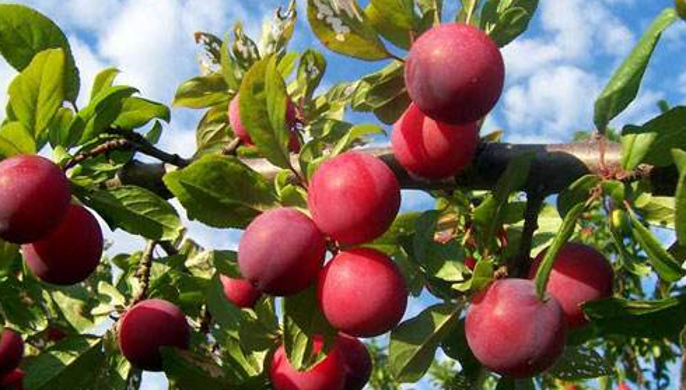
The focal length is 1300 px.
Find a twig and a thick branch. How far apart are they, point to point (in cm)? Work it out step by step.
Twig: at (528, 232), depth ~ 61.5 cm
Thick branch: at (483, 167), depth ~ 63.6 cm
Gap in the image plane ~ 3.7 cm
Depth gap = 63.6 - 61.5 = 2.1 cm
Straight-line distance = sqrt(gap in the image plane**2 + depth gap**2) = sqrt(3.7**2 + 2.1**2) = 4.3 cm
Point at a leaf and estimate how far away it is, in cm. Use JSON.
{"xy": [630, 73], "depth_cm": 57.7}
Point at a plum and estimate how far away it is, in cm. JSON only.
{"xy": [353, 197], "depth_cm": 57.7}
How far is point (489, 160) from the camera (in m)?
0.635
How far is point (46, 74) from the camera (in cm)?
66.1
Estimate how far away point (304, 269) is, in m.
0.591
